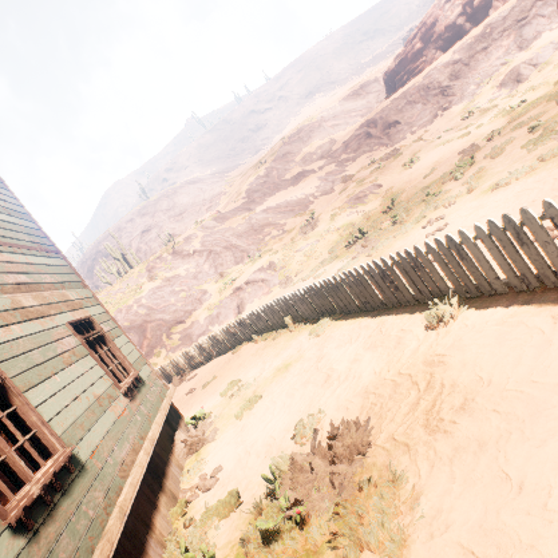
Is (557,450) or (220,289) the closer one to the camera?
(557,450)

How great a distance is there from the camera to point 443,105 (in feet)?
125

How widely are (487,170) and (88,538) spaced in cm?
1455

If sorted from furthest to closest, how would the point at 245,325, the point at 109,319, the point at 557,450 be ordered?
the point at 245,325, the point at 109,319, the point at 557,450

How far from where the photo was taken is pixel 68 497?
13.9 feet

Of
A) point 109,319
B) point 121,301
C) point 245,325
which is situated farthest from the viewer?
point 121,301

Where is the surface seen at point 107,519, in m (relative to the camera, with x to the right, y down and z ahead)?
(-1.85, 2.61, 4.52)

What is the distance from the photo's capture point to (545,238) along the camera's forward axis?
4.66 m

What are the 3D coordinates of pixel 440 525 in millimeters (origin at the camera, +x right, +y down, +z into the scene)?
(1155, 1759, 3013)

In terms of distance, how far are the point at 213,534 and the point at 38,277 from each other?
5.27 metres

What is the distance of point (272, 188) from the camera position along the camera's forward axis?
46.0 meters

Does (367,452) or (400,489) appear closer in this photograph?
(400,489)

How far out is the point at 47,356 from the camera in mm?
5817

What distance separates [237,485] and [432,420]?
295cm

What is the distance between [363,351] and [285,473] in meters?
2.98

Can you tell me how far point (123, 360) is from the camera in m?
8.58

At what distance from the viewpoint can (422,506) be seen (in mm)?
3230

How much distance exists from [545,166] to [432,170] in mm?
11087

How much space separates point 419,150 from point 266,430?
2436 cm

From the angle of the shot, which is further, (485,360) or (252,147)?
(252,147)

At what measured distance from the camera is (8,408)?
15.0ft

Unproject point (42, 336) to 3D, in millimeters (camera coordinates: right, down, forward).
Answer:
(-3419, 836, 6107)

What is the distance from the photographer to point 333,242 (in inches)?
902
